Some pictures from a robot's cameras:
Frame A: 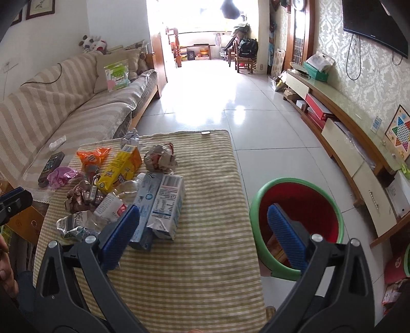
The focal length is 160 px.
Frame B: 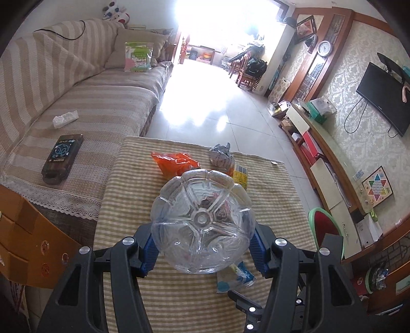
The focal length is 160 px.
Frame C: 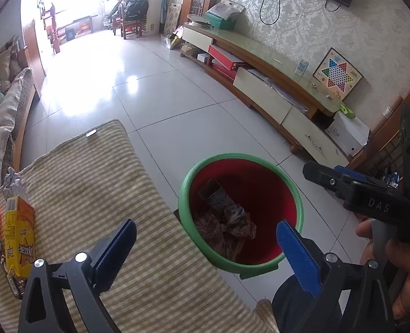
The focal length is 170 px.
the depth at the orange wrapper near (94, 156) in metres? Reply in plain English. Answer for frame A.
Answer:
Seen from the camera, the orange wrapper near (94, 156) lies at a depth of 0.335 m.
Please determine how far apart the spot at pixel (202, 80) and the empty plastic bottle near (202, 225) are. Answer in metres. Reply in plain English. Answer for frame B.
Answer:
Measured point to point, the spot at pixel (202, 80) and the empty plastic bottle near (202, 225) are 2.725 m apart.
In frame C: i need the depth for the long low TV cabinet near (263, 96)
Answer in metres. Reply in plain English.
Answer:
Looking through the camera, the long low TV cabinet near (263, 96) is about 1.033 m away.
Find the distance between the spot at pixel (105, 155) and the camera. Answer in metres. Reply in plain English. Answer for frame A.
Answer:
The depth of the spot at pixel (105, 155) is 0.404 m.
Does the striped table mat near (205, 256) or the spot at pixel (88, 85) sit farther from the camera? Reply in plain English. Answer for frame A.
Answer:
Measured from the camera, the farther of the striped table mat near (205, 256) and the spot at pixel (88, 85) is the spot at pixel (88, 85).
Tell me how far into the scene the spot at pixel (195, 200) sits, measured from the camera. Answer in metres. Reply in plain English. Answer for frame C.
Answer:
The picture puts the spot at pixel (195, 200) at a depth of 0.387 m.
